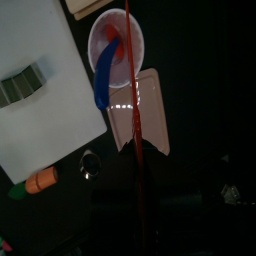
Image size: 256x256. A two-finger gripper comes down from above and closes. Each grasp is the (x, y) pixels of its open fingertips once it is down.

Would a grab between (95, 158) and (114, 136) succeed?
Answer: No

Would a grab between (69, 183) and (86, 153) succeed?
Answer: No

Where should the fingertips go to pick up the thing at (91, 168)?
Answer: [[76, 153], [101, 171]]

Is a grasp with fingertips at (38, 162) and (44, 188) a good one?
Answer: Yes

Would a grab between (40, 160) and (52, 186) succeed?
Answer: Yes

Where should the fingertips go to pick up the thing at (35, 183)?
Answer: [[32, 162], [47, 189]]

